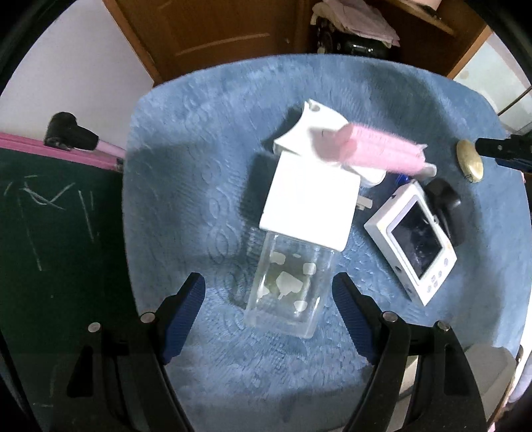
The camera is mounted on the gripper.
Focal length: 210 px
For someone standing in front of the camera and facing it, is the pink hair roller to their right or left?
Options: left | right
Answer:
left
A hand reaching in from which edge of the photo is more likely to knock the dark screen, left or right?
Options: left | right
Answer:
right
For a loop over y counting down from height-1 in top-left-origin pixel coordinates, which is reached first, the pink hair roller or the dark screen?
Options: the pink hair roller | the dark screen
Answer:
the dark screen
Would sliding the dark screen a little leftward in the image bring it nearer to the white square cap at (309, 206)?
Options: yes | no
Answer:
yes
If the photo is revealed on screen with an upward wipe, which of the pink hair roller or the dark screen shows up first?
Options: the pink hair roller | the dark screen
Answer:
the dark screen
